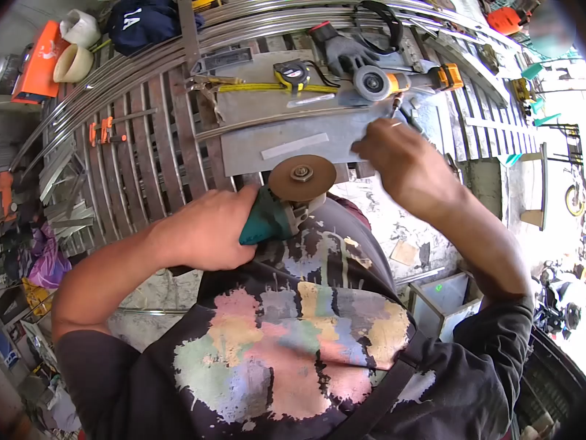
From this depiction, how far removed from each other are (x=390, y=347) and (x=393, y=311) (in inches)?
2.04

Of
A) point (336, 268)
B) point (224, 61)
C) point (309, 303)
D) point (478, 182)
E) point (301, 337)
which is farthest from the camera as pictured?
point (478, 182)

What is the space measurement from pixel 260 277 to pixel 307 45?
0.618 metres

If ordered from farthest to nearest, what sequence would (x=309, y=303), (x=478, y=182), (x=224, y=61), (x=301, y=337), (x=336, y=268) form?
(x=478, y=182)
(x=224, y=61)
(x=336, y=268)
(x=309, y=303)
(x=301, y=337)

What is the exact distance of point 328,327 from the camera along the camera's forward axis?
219 millimetres

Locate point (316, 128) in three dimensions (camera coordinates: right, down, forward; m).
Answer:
(0.065, -0.242, 0.565)

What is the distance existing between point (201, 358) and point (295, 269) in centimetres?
15.7

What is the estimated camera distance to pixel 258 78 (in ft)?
1.696

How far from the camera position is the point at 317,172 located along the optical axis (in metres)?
0.289

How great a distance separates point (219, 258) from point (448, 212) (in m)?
0.265

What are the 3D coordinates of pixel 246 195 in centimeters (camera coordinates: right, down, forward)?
(-6.0, -3.2, 28.9)

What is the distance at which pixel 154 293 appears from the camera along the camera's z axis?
5.177 ft

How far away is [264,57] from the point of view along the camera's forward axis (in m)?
0.499

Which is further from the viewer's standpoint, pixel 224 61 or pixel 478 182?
pixel 478 182

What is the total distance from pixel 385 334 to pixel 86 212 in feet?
3.046

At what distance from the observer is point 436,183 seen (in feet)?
0.639

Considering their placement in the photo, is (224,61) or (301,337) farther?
(224,61)

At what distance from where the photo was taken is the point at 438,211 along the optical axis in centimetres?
20.6

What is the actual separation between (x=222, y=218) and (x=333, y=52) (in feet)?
1.787

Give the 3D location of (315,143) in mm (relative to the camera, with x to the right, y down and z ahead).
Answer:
(62, -202, 571)

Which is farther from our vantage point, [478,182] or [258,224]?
[478,182]

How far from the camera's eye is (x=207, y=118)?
1.745ft

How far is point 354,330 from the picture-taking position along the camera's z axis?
21.3cm
